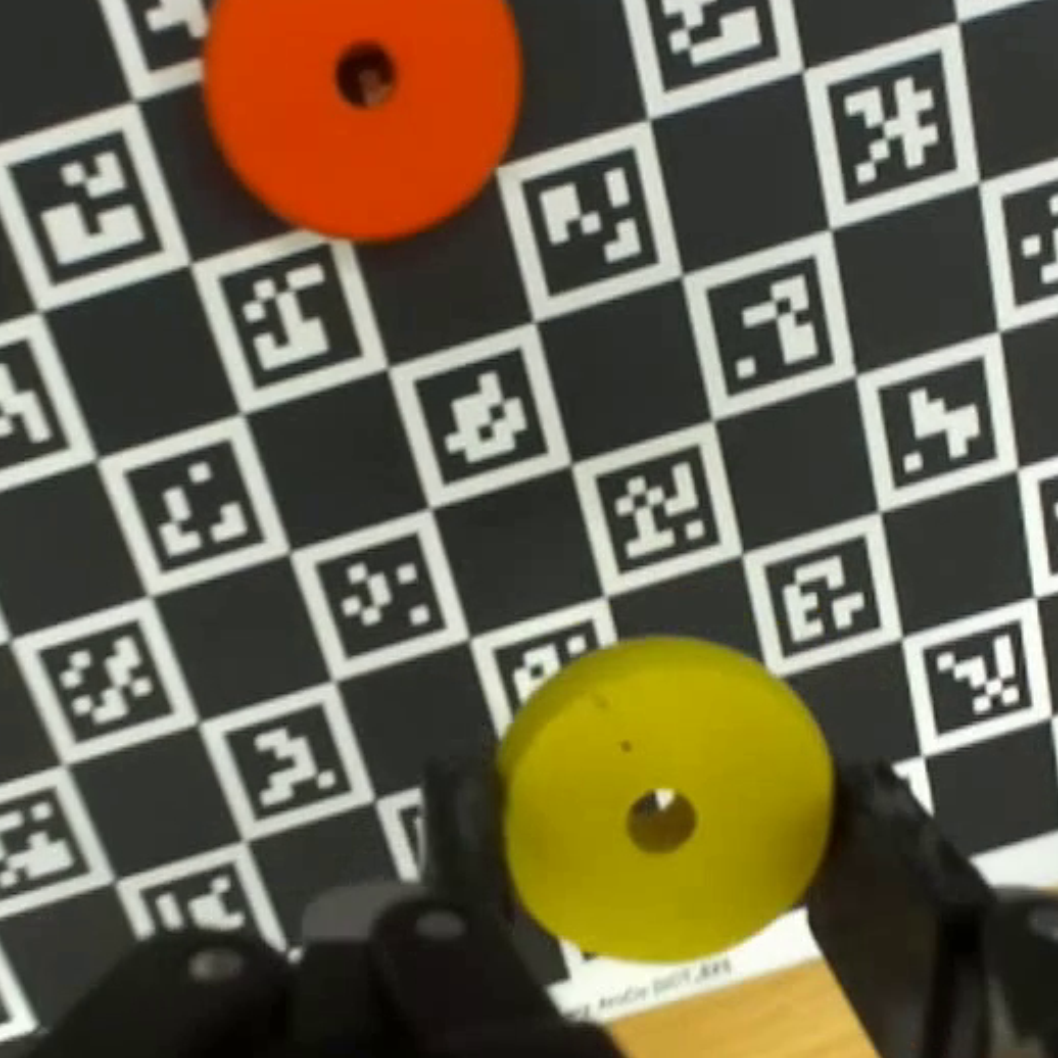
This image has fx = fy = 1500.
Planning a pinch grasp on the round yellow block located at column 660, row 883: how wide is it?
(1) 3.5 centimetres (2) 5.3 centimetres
1
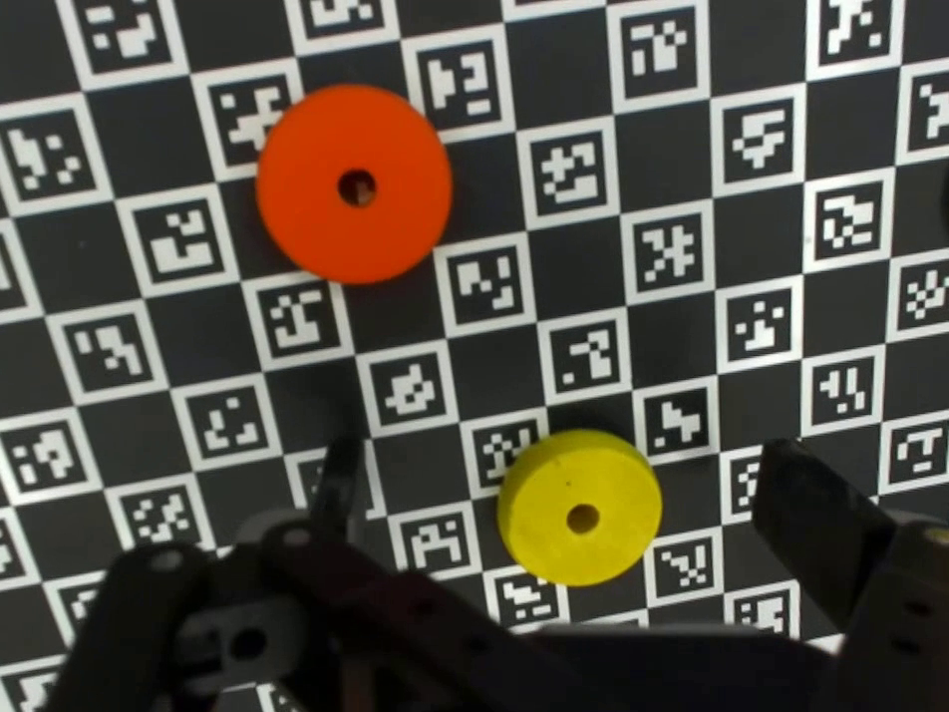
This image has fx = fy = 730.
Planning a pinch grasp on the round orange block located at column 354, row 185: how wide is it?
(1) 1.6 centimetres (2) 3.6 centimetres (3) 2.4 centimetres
2
